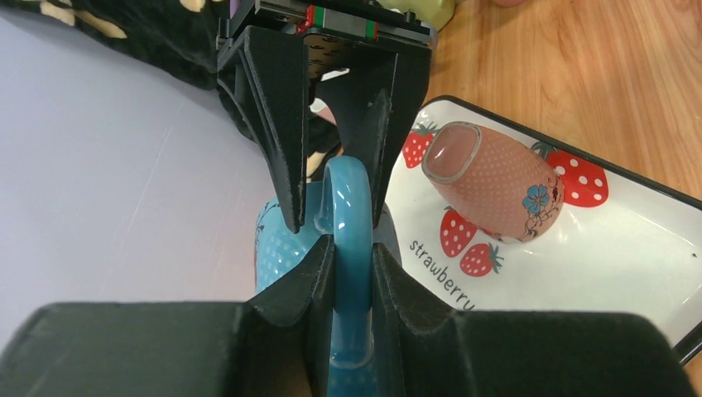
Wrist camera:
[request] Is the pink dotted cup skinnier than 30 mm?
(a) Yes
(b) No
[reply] b
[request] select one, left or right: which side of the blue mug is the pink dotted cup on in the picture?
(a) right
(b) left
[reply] a
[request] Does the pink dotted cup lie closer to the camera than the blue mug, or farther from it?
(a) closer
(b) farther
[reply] b
